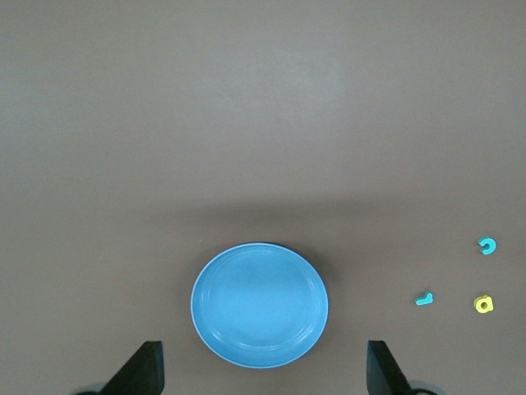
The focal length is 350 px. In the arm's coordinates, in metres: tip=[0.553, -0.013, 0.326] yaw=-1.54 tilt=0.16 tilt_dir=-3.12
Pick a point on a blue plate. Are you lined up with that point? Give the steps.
Blue plate: at (260, 303)
Spot straight below the gripper: (280, 202)
Offset right in the picture: about -0.033 m
Offset up in the picture: about -0.150 m
Picture right, in the arm's axes = (cos(yaw), sin(yaw)) = (cos(-1.54), sin(-1.54)) = (0.031, -1.000)
Picture up, in the arm's axes = (-sin(yaw), cos(yaw)) = (1.000, 0.031)
Move = offset right * picture right + offset up * picture up = -0.033 * (0.031, -1.000) + (-0.150) * (1.000, 0.031) = (-0.151, 0.028) m
Goal = tip + move = (0.553, -0.013) + (-0.151, 0.028) = (0.402, 0.015) m
Distance to move = sqrt((-0.151)^2 + 0.028^2) = 0.154 m
Lined up (within 0.02 m)? 0.154 >= 0.02, so no
